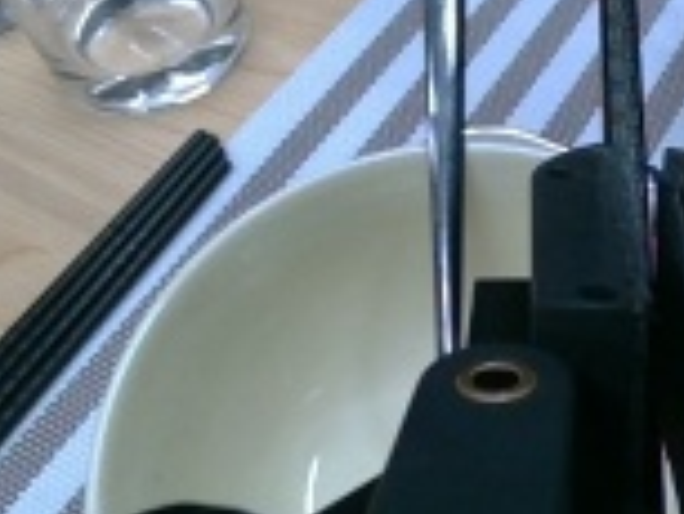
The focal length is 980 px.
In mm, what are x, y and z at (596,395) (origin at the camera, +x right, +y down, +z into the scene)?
(21, 11, 77)

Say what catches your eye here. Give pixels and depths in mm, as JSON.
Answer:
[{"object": "spoon", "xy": [440, 2], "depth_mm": 195}, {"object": "bowl", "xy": [234, 337], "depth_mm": 204}]

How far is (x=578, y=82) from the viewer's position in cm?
29.6

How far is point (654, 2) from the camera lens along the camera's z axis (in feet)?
1.017

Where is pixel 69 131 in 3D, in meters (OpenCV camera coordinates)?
(-0.081, -0.039, 0.323)

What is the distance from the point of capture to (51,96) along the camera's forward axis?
1.094 ft

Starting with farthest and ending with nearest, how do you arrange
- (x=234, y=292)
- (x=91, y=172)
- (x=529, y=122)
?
(x=91, y=172), (x=529, y=122), (x=234, y=292)

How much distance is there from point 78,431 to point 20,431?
0.048 ft

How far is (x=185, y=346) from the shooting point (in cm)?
19.6

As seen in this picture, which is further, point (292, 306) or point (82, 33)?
point (82, 33)

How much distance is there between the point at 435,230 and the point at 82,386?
0.376 feet

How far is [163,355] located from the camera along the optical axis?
193mm

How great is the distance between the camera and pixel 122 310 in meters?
0.281

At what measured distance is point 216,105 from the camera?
0.318 metres

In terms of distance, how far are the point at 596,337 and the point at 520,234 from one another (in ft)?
0.430

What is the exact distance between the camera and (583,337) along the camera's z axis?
0.077 m

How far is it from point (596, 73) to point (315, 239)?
135 millimetres

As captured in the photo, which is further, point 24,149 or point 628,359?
point 24,149
